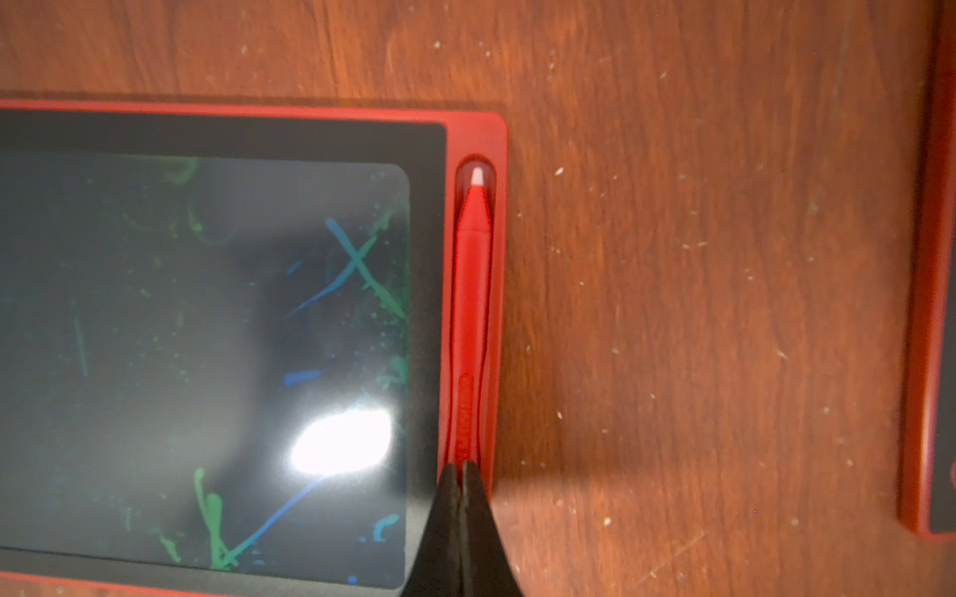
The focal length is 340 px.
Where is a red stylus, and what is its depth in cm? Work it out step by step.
Location: (473, 233)
Opposite edges: (462, 464), (477, 167)
Span in the image = √((477 - 462)² + (464 - 167)²) = 297 px
True span ≈ 7.4 cm
Distance = focal length × true span / span in the image = 340 × 7.4 / 297 = 8.5 cm
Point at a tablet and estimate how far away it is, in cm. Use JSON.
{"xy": [227, 307], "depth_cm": 9.2}
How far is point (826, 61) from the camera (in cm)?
7.8
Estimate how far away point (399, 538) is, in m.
0.103
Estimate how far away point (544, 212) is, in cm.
8.6
